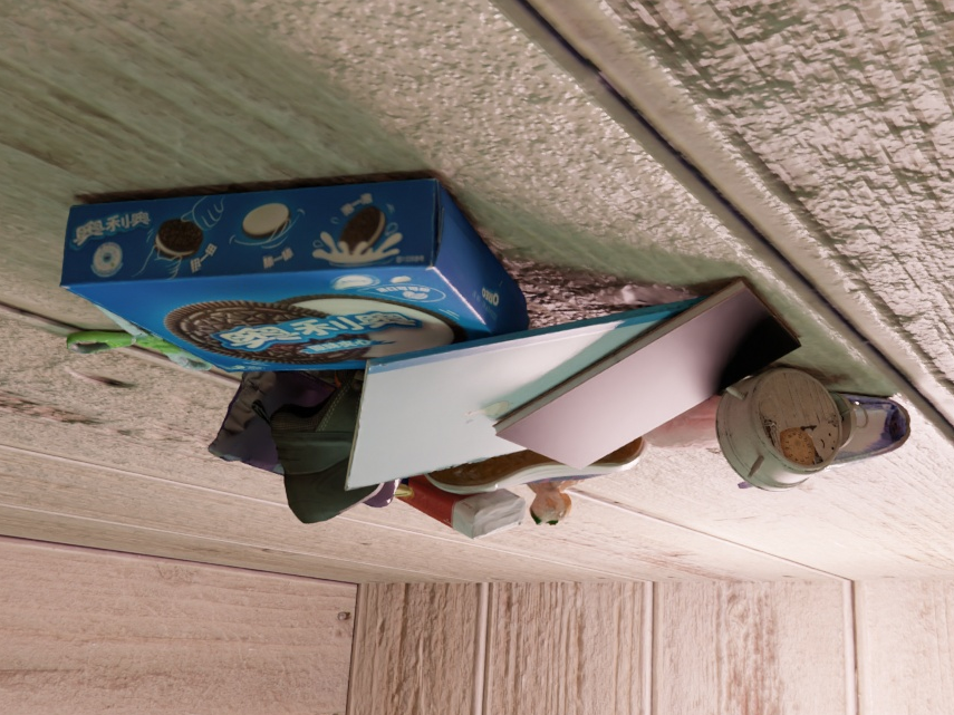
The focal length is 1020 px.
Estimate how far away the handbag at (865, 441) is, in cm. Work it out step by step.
Edge pixels: (738, 483), (910, 434)
True size across the view ≈ 17.6 cm
Size in the image = √((910 − 738)² + (483 − 434)²) = 179 px
Depth = focal length × true size ÷ size in the image = 1020 × 17.6 ÷ 179 = 100.3 cm
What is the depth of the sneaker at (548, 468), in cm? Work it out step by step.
Edge pixels: (427, 480), (644, 452)
True size across the view ≈ 22.5 cm
Size in the image = √((644 − 427)² + (480 − 452)²) = 219 px
Depth = focal length × true size ÷ size in the image = 1020 × 22.5 ÷ 219 = 104.8 cm
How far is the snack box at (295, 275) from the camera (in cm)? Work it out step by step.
Edge pixels: (64, 287), (494, 254)
True size across the view ≈ 27.9 cm
Size in the image = √((494 − 64)² + (287 − 254)²) = 431 px
Depth = focal length × true size ÷ size in the image = 1020 × 27.9 ÷ 431 = 66.0 cm
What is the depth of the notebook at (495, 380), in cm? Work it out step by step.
Edge pixels: (366, 371), (691, 304)
True size across the view ≈ 24.0 cm
Size in the image = √((691 − 366)² + (371 − 304)²) = 332 px
Depth = focal length × true size ÷ size in the image = 1020 × 24.0 ÷ 332 = 73.7 cm
